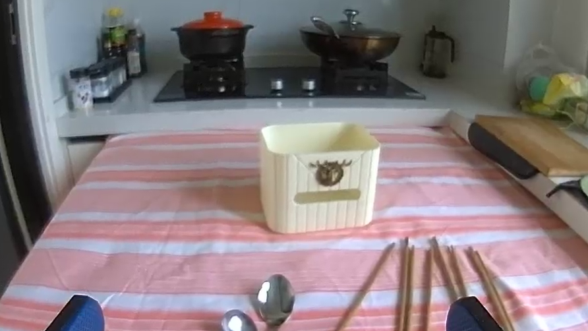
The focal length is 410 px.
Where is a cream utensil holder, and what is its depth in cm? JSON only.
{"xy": [316, 171], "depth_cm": 54.8}
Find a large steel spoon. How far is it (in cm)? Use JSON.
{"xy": [238, 328], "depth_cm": 39.8}
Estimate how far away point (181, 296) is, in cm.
46.5
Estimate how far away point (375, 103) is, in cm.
102.2
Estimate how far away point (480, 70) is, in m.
1.183
